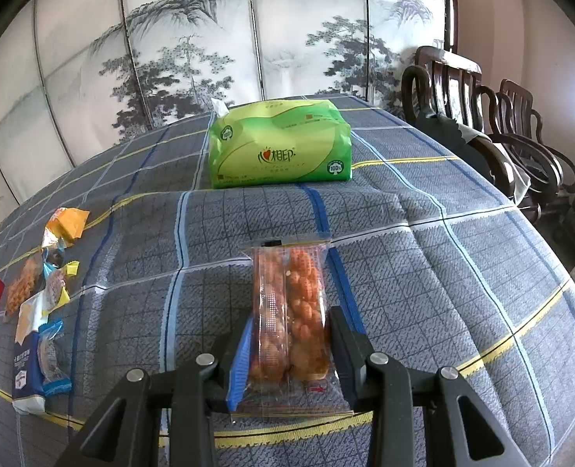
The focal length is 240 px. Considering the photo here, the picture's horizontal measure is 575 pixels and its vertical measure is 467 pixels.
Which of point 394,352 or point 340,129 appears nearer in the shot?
point 394,352

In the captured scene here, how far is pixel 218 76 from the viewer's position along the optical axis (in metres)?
0.80

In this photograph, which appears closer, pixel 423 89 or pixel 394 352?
pixel 394 352

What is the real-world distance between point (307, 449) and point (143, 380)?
0.255 ft

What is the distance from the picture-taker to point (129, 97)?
2.303 feet

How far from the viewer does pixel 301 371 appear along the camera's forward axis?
3.72 inches

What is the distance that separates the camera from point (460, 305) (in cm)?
11.8

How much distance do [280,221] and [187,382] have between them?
0.412 ft

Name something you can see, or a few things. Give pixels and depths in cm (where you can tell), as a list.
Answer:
- loose snacks (41,293)
- green tissue pack (281,150): 19.6 cm

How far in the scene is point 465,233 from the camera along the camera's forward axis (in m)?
0.16

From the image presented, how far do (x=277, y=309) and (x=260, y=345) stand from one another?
0.02m

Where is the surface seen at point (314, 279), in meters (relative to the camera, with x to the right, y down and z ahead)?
(0.013, 0.023, 0.117)

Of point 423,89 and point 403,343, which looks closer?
point 403,343

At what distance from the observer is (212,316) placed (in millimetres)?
128

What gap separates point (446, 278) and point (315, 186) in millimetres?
135

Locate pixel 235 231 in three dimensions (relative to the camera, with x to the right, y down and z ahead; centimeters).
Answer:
(-3.7, -0.1, 16.9)

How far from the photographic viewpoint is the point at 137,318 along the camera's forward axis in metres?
0.13

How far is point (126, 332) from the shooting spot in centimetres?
12.0
